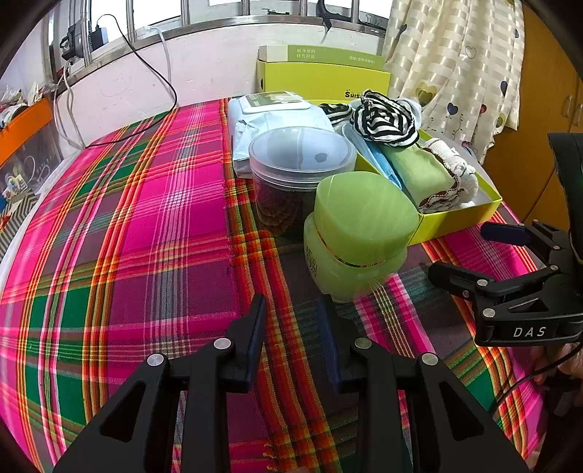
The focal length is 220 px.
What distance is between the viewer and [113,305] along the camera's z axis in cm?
12.1

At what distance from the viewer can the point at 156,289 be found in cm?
13.3

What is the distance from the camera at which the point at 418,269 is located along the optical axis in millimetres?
146

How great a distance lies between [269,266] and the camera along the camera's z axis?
0.483 ft

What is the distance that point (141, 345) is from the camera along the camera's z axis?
0.350 feet

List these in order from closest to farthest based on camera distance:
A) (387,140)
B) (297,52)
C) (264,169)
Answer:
(264,169) → (387,140) → (297,52)

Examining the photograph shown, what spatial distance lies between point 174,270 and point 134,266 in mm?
39

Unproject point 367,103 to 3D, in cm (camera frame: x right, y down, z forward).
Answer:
(7.7, -13.9, 18.1)

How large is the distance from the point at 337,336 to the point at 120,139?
53.3cm

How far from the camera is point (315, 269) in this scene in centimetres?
11.7

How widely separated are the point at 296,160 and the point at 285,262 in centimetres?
6.7

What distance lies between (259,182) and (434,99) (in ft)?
2.100

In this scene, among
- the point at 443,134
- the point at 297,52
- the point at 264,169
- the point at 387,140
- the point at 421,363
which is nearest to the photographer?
the point at 421,363

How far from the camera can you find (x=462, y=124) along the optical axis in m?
0.548

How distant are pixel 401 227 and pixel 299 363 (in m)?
0.085

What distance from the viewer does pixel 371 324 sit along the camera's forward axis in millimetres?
121

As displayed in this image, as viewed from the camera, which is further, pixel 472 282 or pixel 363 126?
pixel 363 126

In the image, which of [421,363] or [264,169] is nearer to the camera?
[421,363]

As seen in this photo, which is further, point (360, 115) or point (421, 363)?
point (360, 115)

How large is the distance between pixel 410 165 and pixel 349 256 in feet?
0.455

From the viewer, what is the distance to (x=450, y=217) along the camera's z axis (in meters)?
0.144

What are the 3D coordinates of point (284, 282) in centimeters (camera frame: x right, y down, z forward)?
(-0.4, 2.4, 14.0)

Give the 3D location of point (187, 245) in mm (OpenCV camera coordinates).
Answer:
(-78, 1, 157)
